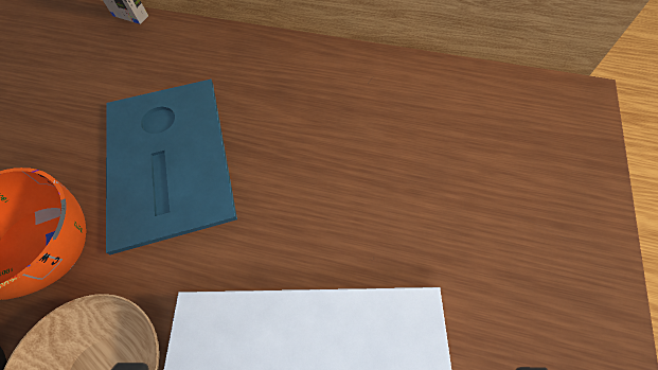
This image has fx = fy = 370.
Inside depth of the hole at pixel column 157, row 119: 0.6 cm
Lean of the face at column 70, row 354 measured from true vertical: 62°
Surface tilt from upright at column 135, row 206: 90°
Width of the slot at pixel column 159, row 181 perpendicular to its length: 1.6 cm
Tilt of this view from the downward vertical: 27°
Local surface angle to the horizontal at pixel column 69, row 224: 87°
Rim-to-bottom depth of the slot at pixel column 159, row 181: 0.5 cm
